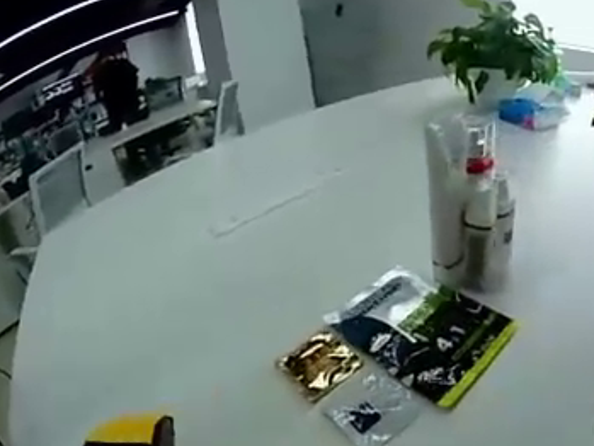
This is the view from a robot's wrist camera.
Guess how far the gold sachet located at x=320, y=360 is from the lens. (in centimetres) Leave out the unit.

32.6

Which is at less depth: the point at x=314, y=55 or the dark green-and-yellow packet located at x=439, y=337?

dark green-and-yellow packet located at x=439, y=337

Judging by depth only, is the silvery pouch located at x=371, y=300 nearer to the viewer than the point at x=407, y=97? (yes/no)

Yes.

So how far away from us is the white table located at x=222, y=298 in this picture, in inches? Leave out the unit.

17.7

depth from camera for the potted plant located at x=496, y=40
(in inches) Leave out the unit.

31.7

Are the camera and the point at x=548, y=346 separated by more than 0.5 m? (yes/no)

No.

